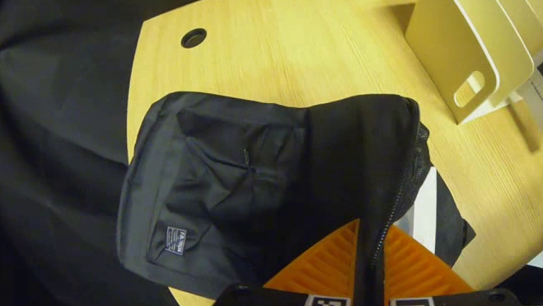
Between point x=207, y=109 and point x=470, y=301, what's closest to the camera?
point x=470, y=301

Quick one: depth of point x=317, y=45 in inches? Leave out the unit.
17

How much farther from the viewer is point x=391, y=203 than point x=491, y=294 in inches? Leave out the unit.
3

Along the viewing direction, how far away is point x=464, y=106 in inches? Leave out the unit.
12

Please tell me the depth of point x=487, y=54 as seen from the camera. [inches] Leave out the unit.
8

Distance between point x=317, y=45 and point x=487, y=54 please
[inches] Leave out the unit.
12

